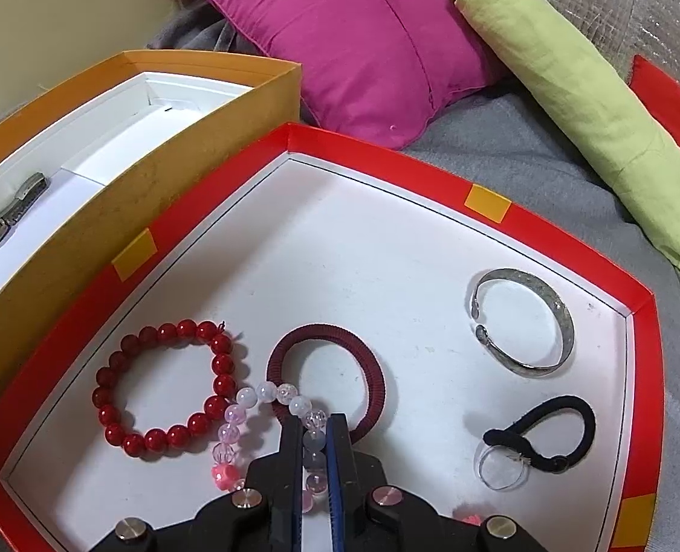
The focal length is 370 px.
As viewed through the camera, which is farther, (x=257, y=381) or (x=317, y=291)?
(x=317, y=291)

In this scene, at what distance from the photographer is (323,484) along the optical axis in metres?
0.112

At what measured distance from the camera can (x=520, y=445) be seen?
126 mm

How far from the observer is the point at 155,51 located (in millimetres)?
258

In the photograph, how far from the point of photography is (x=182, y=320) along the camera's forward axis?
151mm

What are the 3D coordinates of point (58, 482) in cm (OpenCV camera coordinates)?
(-11.5, 8.0, 10.1)

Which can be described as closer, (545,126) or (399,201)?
(399,201)

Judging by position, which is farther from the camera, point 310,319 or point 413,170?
point 413,170

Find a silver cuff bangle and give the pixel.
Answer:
[526, 321]

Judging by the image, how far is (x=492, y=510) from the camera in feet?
0.387

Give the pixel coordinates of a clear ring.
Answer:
(502,463)

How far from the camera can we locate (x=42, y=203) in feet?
0.647

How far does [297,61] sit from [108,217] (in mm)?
196

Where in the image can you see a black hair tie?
(550,436)

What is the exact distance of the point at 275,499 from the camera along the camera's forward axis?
2.95 inches

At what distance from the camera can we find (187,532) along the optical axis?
0.064 metres

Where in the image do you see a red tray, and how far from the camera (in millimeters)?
(430, 170), 211 millimeters

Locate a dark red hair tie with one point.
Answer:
(372,381)

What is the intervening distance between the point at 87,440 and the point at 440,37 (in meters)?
0.404

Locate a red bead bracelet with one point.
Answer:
(164, 388)

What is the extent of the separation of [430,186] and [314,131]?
0.081 metres

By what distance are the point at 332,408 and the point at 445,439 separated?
0.048 meters

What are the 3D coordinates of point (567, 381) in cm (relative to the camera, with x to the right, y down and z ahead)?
(11.8, 4.9, 15.9)
